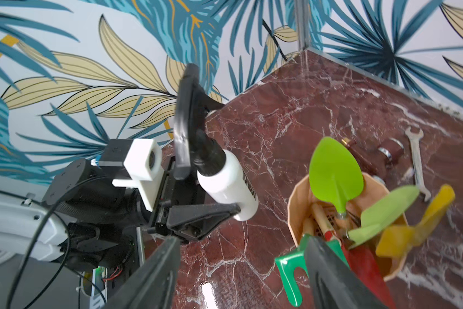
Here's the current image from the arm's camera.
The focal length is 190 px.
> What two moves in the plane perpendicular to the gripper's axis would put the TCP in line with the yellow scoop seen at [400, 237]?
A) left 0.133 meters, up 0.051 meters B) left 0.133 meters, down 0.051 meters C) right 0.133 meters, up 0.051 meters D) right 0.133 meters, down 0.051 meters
D) right 0.133 meters, down 0.051 meters
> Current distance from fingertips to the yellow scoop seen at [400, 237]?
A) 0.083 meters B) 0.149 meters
B) 0.149 meters
